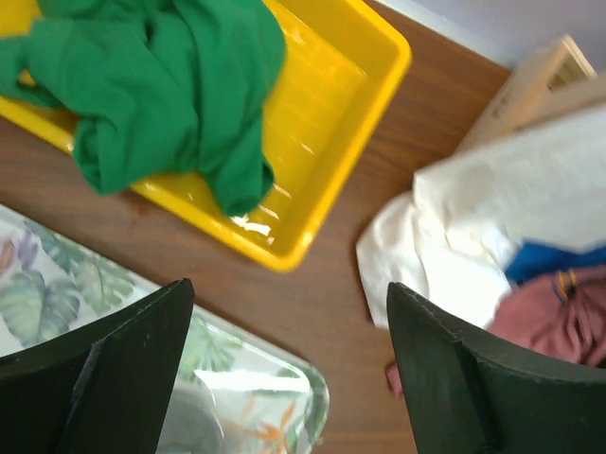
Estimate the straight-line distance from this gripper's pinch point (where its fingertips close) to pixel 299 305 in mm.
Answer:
228

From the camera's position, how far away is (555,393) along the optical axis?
0.05m

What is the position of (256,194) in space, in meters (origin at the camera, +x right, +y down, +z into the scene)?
(-0.042, -0.028, 0.294)

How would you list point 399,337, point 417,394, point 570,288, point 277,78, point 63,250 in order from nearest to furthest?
point 417,394, point 399,337, point 63,250, point 277,78, point 570,288

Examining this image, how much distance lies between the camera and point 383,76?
34.8 centimetres

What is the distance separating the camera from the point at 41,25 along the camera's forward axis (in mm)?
235

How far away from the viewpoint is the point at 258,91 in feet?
0.99

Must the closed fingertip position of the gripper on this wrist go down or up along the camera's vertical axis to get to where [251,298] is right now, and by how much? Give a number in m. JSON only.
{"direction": "down", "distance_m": 0.041}

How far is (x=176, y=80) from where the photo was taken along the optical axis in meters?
0.25

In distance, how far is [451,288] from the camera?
14.28 inches

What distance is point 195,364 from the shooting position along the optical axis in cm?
33.2

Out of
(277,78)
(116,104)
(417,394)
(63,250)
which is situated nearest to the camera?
(417,394)

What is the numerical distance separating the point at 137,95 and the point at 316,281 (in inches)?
9.13

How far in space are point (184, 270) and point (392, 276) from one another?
0.651 feet

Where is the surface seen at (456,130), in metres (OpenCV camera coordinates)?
(0.176, -0.118, 0.438)

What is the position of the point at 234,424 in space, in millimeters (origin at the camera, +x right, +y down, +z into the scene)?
(-70, 182, 343)

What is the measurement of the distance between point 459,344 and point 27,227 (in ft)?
1.07

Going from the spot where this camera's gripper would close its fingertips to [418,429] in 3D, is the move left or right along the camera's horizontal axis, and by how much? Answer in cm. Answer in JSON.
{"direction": "right", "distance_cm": 4.1}

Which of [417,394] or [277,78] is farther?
[277,78]

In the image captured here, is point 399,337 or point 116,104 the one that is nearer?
point 399,337

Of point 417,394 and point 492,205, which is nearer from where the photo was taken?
point 417,394

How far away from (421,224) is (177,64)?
0.839 feet

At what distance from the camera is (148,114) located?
233mm

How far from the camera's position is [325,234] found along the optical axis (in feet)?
1.25

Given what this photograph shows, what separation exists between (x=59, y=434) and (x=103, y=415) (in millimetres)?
15

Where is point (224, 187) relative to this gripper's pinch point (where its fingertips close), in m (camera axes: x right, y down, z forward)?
(-0.060, -0.059, 0.152)

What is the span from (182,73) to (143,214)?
0.13 m
